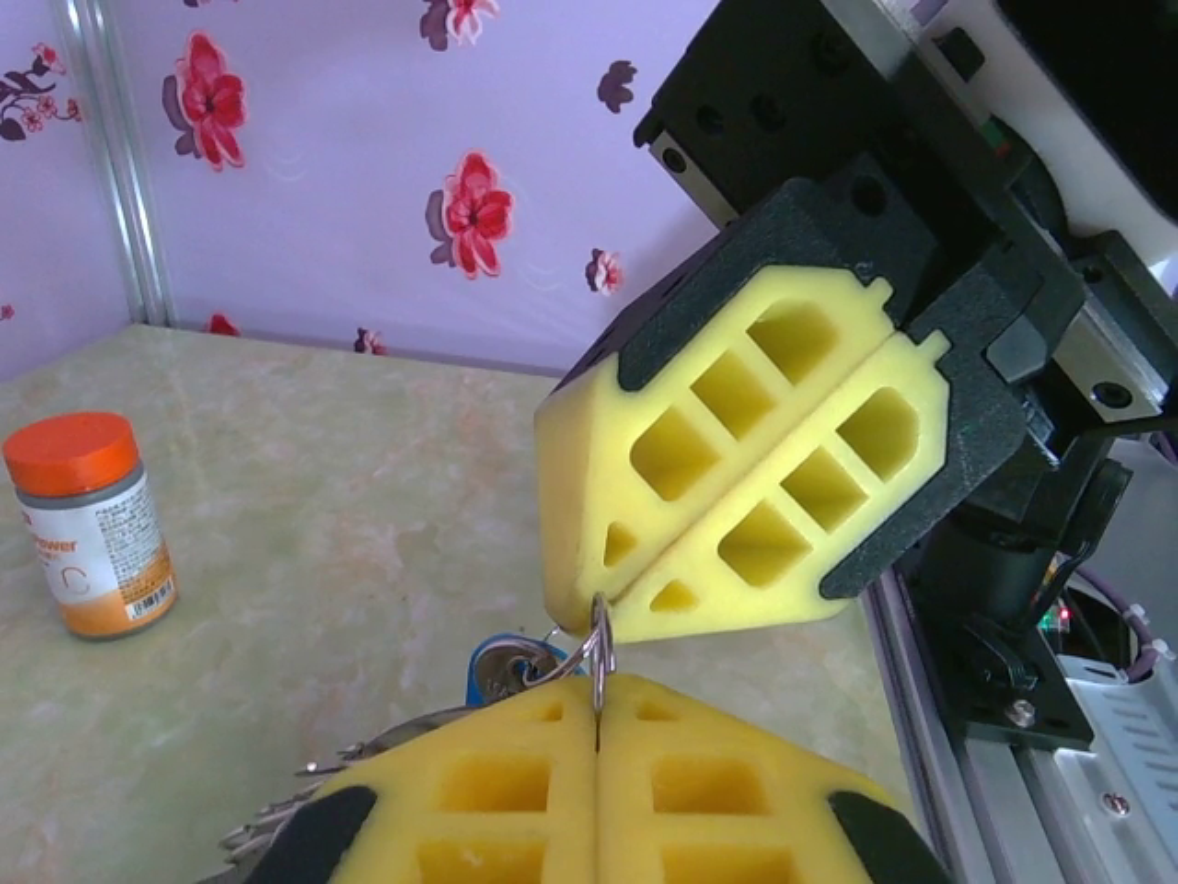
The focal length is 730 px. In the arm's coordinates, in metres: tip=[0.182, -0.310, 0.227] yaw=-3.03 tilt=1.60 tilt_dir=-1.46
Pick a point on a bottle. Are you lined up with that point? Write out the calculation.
Bottle: at (76, 468)
Where the gripper would land if lowered straight down: (597, 667)
Gap right in the picture ≈ -0.235 m
Gap up in the picture ≈ 0.209 m
Picture right, in the arm's axes = (cos(yaw), sin(yaw)) = (cos(-3.03), sin(-3.03)) = (-0.994, -0.111)
Picture up, in the arm's axes = (-sin(yaw), cos(yaw)) = (0.111, -0.994)
Move = gap right · picture right + gap up · picture up = -0.235 · (-0.994, -0.111) + 0.209 · (0.111, -0.994) = (0.257, -0.182) m
Target = tip + move = (0.182, -0.310) + (0.257, -0.182) = (0.439, -0.492) m
Length of the move = √(0.257² + (-0.182)²) = 0.315 m
Lined up (within 0.02 m)? 0.315 ≥ 0.02, so no
